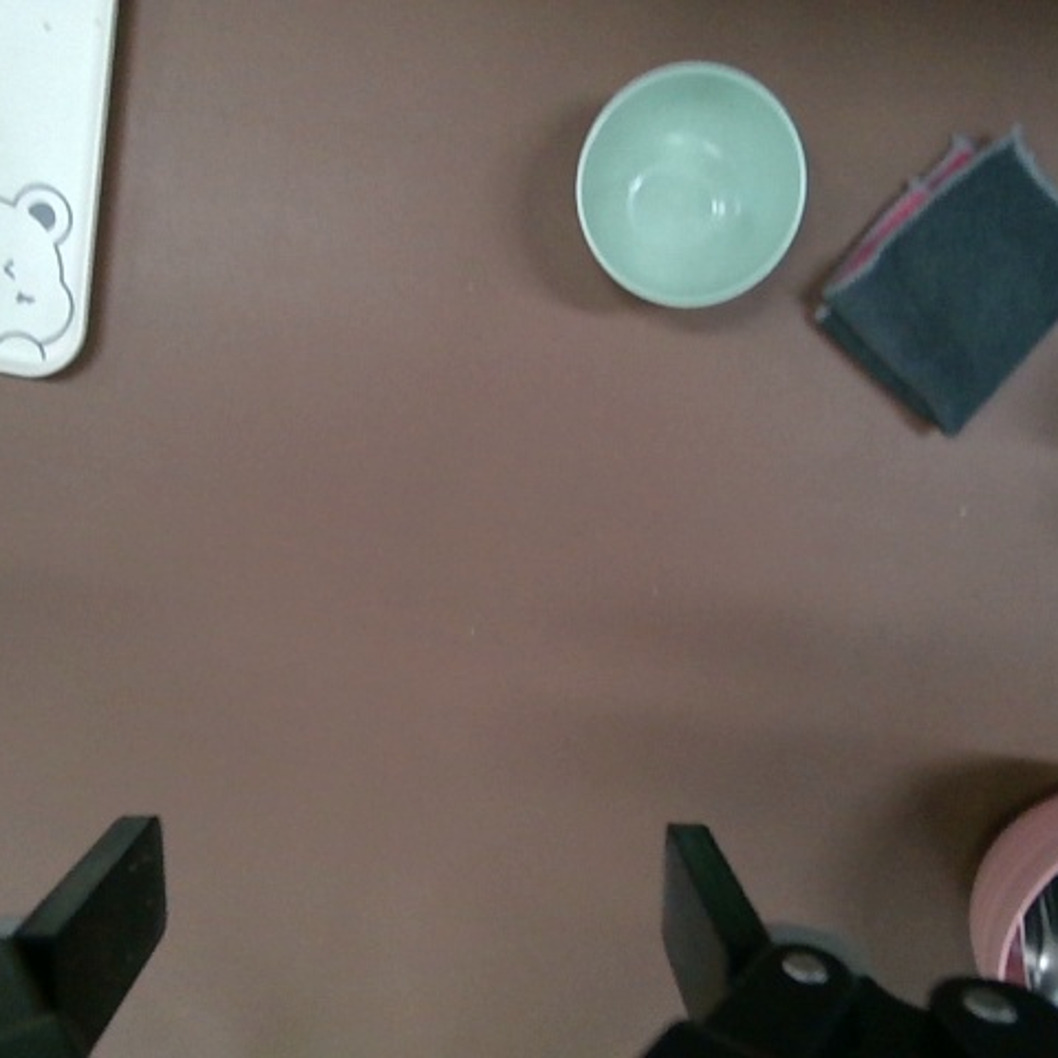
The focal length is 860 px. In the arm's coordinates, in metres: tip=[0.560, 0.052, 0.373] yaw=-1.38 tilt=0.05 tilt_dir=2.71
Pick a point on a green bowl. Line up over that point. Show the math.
Green bowl: pixel (688, 186)
Going straight down, the gripper lands at: (470, 536)
Gap right in the image ≈ 0.128 m
Gap up in the image ≈ 0.202 m
Image right, in the arm's axes = (cos(yaw), sin(yaw)) = (cos(-1.38), sin(-1.38)) = (0.190, -0.982)
Image up, in the arm's axes = (-sin(yaw), cos(yaw)) = (0.982, 0.190)
Move = gap right * image right + gap up * image up = 0.128 * (0.190, -0.982) + 0.202 * (0.982, 0.190) = (0.223, -0.087) m
New position = tip + move = (0.560, 0.052) + (0.223, -0.087) = (0.783, -0.035) m
Distance to move = sqrt(0.223^2 + (-0.087)^2) = 0.239 m
Already lined up (within 0.02 m)? 0.239 >= 0.02, so no
